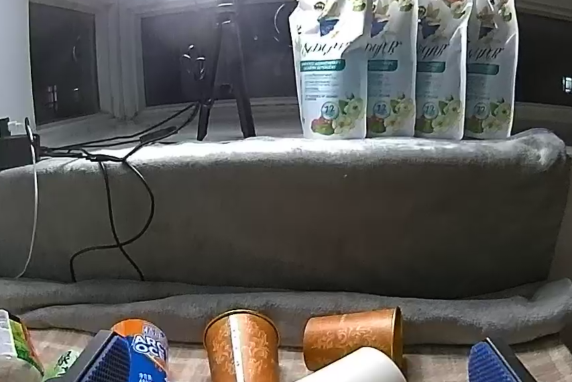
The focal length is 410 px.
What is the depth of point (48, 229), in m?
0.450
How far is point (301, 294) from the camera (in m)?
0.421
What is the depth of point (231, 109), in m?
0.515
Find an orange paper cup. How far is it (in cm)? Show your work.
Pixel: (239, 340)
Opposite edges: (209, 366), (277, 365)
Size in the image = √((277 - 209)² + (366 - 365)²) = 68 px
Physical size ≈ 5.6 cm
Distance = focal length × physical size / size in the image = 410 × 5.6 / 68 = 33.8 cm
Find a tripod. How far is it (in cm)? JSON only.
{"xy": [202, 70], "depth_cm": 45.7}
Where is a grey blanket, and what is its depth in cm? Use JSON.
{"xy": [530, 312], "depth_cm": 36.8}
